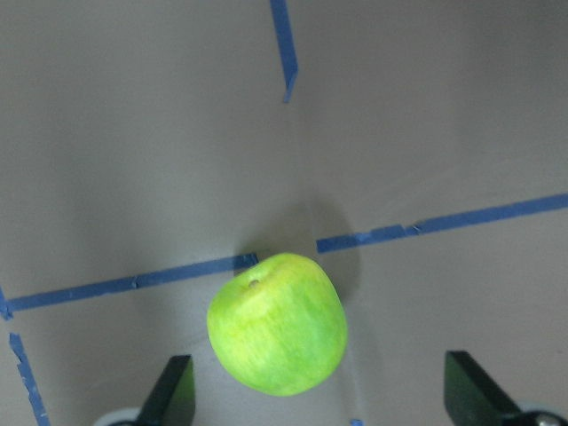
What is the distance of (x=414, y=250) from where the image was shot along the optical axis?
0.928 ft

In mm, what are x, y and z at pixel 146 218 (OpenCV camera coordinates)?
(-96, 4, 285)

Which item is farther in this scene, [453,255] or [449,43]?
[453,255]

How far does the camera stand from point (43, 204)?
28.7cm

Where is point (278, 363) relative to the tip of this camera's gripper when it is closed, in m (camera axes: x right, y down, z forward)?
(-0.016, 0.028, 0.074)

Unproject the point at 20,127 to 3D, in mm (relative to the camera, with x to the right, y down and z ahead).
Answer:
(-179, -58, 277)

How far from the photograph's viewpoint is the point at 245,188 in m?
0.28

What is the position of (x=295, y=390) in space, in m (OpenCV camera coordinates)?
(0.006, 0.103, 0.240)

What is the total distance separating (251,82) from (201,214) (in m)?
0.09

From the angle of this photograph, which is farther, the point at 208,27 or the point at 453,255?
the point at 453,255

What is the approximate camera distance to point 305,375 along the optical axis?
237 mm

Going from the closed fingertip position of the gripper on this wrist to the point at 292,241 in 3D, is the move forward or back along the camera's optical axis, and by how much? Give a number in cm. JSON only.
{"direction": "forward", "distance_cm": 12.5}

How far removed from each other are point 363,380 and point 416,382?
0.04m

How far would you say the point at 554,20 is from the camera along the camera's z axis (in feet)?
0.83

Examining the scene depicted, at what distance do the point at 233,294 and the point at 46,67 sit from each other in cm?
19.3

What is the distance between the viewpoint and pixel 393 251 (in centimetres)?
28.3

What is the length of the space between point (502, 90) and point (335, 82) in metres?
0.11

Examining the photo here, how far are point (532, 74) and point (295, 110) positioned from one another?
0.496 feet

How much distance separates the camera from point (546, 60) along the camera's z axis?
25.8 cm

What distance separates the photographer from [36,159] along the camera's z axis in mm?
281

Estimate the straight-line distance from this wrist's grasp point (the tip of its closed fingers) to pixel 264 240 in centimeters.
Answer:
13.4

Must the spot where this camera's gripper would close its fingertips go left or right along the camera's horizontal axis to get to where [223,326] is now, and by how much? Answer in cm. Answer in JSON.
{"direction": "left", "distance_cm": 4.7}

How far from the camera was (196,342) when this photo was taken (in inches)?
11.87

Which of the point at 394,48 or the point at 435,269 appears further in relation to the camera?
the point at 435,269

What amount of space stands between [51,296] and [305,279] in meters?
0.19
